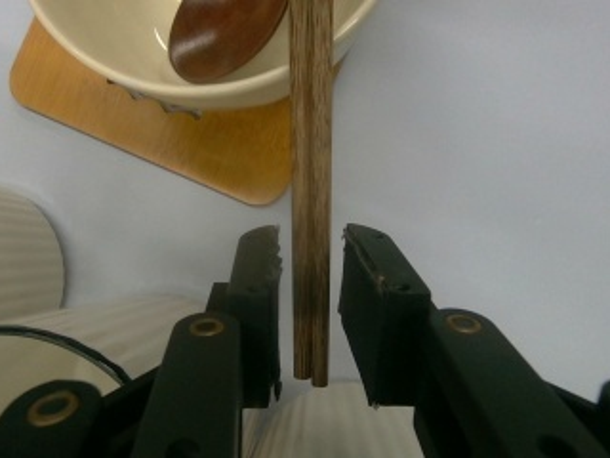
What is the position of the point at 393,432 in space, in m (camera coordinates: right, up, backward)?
(0.028, -0.066, -0.135)

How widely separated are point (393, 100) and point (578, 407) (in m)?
0.139

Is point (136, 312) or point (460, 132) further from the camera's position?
point (460, 132)

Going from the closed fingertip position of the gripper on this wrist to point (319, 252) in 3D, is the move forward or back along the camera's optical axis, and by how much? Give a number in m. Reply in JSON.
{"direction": "back", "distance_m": 0.022}

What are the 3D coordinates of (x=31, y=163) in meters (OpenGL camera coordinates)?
(-0.128, 0.031, -0.184)

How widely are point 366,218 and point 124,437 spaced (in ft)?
0.438

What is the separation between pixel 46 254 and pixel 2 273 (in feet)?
0.089

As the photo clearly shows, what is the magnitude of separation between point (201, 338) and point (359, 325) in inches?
1.38

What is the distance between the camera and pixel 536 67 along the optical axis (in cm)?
17.6

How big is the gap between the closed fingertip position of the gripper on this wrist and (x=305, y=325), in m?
0.025

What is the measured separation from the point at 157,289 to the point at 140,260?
0.049 ft

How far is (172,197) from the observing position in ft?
0.590

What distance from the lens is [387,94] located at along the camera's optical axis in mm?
178

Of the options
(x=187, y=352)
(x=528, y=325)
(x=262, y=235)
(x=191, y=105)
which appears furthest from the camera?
(x=528, y=325)

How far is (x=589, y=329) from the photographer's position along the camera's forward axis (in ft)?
0.564

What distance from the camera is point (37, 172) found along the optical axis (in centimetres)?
18.3

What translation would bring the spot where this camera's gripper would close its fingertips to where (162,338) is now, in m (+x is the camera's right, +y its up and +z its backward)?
(-0.040, -0.022, 0.000)

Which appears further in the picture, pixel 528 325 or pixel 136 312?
pixel 528 325

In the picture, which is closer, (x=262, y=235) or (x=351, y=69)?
(x=262, y=235)

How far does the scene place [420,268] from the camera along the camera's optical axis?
0.175 meters

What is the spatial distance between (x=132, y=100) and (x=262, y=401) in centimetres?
15.1

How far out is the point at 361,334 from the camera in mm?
87

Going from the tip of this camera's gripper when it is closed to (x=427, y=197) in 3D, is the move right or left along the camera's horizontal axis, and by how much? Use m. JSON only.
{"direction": "right", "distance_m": 0.050}

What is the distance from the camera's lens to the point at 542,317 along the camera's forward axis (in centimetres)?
17.3

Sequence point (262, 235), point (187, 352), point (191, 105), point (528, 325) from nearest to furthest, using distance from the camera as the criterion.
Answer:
point (187, 352) < point (262, 235) < point (191, 105) < point (528, 325)

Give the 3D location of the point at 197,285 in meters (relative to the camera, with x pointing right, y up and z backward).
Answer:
(-0.047, -0.025, -0.178)

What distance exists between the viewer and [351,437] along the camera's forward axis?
0.429 feet
